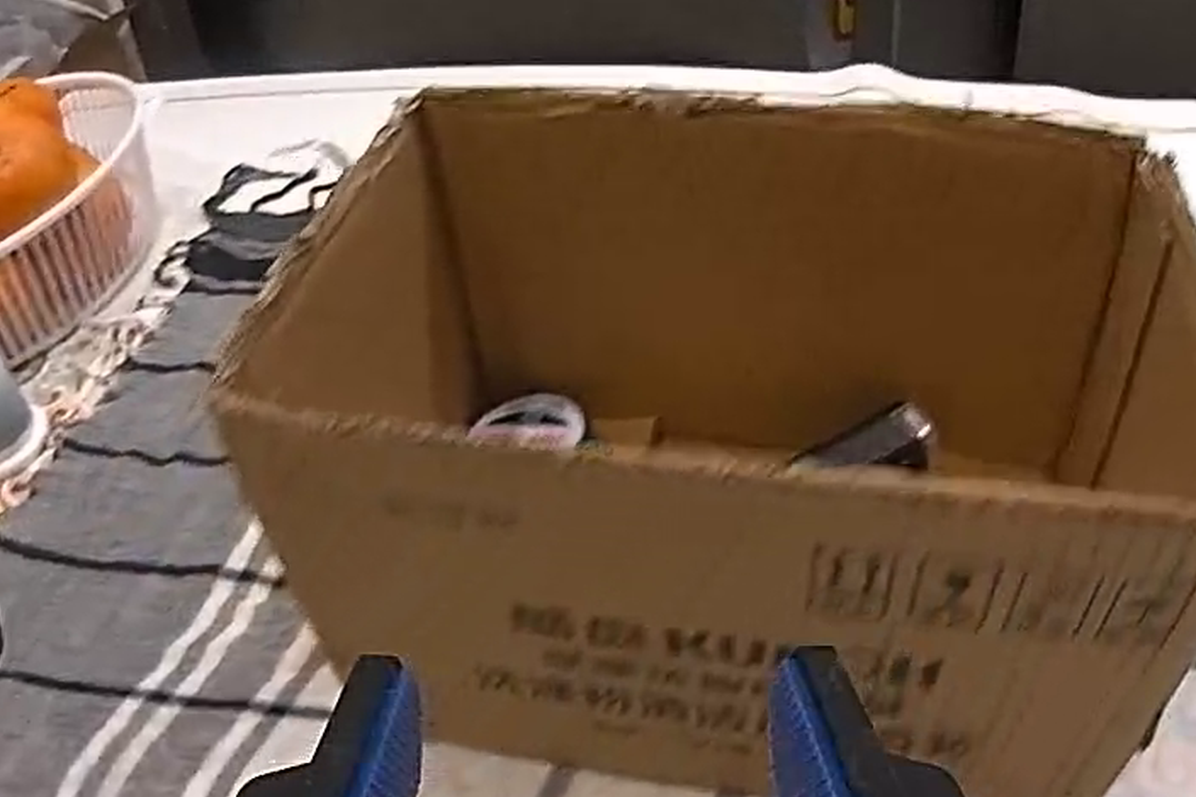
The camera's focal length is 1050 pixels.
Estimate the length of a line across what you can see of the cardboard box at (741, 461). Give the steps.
Real span ~ 19.8 cm
Edges: (703, 784), (783, 108)
Span in pixels = sqrt((783 - 703)**2 + (784 - 108)**2) = 681 px
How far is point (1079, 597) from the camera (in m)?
0.19
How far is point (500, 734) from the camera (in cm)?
30.3
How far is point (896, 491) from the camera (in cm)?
18.6
